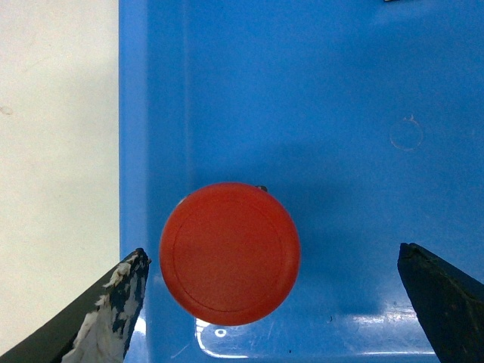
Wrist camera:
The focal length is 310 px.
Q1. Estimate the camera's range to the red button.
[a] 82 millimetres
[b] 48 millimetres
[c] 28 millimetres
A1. a

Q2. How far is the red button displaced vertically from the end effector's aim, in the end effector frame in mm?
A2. up: 13 millimetres

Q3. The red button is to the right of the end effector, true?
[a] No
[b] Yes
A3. a

